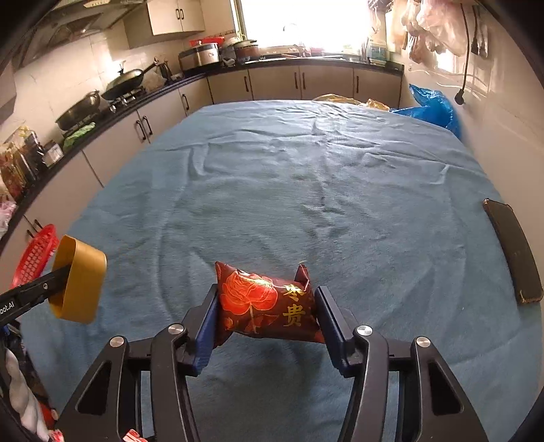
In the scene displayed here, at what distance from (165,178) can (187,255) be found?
0.16m

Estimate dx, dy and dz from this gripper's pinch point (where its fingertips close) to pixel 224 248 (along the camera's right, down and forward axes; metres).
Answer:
(-0.038, -0.025, 0.047)

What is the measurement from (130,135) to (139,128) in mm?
75

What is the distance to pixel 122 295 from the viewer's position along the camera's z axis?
0.15 metres

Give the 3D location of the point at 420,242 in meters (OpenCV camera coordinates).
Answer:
(0.141, 0.007, 0.156)

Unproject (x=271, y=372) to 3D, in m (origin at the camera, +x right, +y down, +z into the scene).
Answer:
(0.002, 0.086, 0.110)

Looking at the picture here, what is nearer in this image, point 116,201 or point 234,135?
point 116,201

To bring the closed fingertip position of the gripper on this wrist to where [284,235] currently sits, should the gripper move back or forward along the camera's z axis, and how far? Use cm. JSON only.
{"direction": "forward", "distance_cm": 4.9}

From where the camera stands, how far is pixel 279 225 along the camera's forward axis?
0.19 meters

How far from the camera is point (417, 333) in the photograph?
0.11 meters

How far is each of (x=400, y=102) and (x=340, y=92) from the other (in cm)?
42.9

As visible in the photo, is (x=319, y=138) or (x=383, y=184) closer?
(x=383, y=184)

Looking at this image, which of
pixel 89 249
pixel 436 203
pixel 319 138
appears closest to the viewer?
pixel 89 249

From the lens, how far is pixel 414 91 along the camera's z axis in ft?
1.82

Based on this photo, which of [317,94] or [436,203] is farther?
[317,94]

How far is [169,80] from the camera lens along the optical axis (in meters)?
1.23

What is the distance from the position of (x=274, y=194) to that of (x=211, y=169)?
108 mm

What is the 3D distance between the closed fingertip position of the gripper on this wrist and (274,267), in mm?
33

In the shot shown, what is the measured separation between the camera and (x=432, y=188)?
19.9cm

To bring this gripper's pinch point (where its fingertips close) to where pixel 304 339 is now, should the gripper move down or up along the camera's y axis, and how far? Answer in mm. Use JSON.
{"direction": "down", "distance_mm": 19}

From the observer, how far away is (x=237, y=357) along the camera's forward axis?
0.386ft

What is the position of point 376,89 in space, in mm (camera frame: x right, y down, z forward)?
(719, -964, 1000)

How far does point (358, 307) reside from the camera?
13.0cm

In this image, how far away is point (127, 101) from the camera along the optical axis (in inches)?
33.47

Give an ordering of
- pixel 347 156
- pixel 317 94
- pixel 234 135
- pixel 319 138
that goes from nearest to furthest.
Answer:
pixel 347 156
pixel 319 138
pixel 234 135
pixel 317 94

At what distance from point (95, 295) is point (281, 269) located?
142 millimetres

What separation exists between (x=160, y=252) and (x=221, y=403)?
0.14 m
